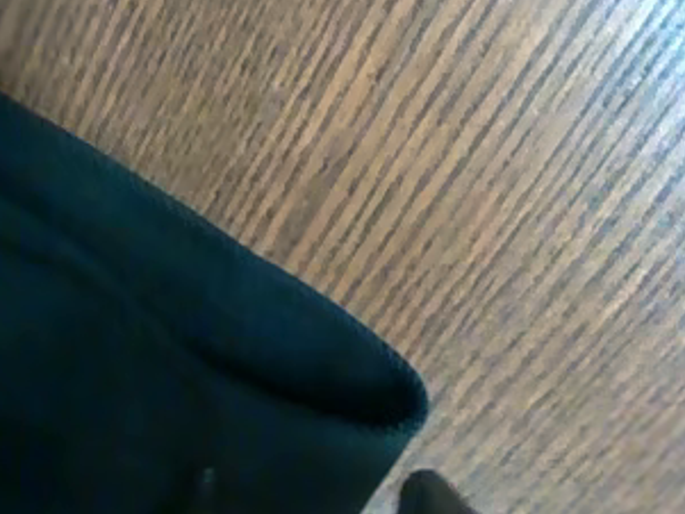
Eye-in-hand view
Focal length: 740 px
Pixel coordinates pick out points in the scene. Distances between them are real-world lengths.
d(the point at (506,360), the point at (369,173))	3.3 centimetres.
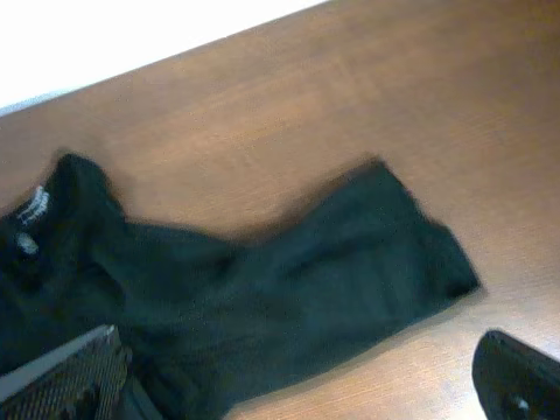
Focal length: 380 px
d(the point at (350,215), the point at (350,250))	3.7 centimetres.
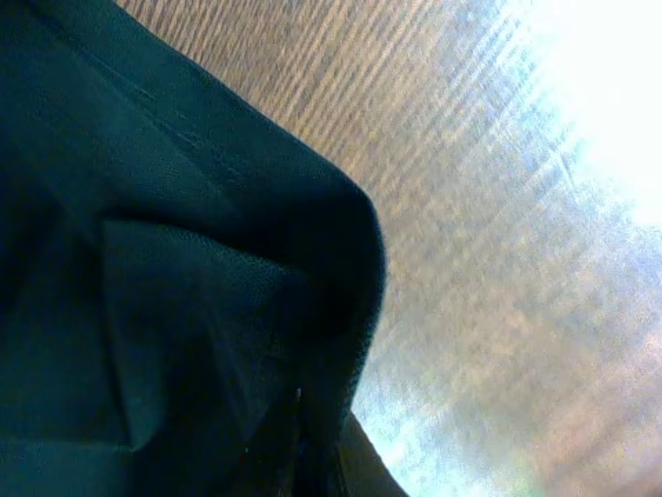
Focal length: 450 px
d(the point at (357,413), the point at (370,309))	5.7 centimetres.
